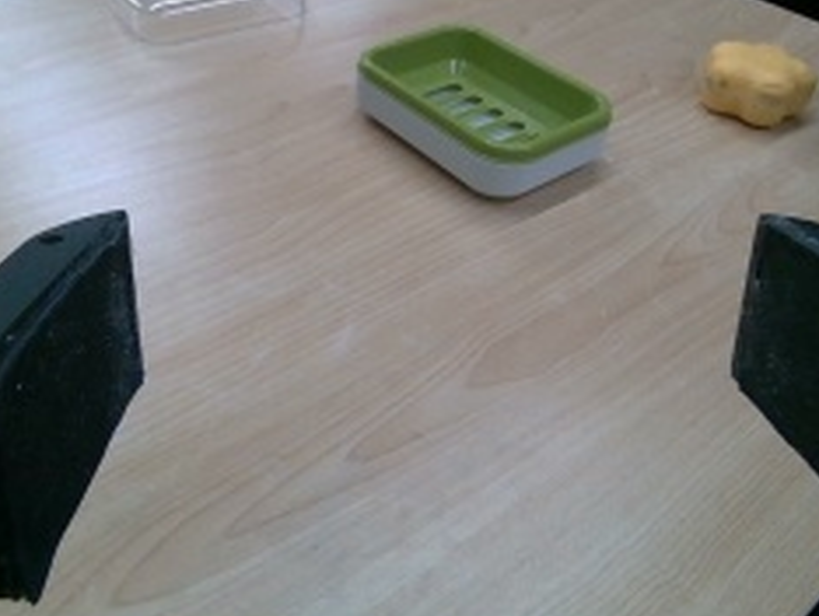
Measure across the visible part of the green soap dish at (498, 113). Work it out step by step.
Physical size ≈ 13.8 cm
Opposite edges: (368, 52), (579, 163)
Size in the image = sqrt((579 - 368)^2 + (163 - 52)^2) = 238 px
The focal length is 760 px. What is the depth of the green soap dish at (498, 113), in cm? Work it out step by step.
Depth = focal length * physical size / size in the image = 760 * 13.8 / 238 = 44.1 cm
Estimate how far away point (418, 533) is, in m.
0.254
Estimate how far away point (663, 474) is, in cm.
27.4
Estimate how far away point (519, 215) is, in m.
0.388
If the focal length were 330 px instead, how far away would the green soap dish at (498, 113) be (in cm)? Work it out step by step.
Depth = focal length * physical size / size in the image = 330 * 13.8 / 238 = 19.1 cm
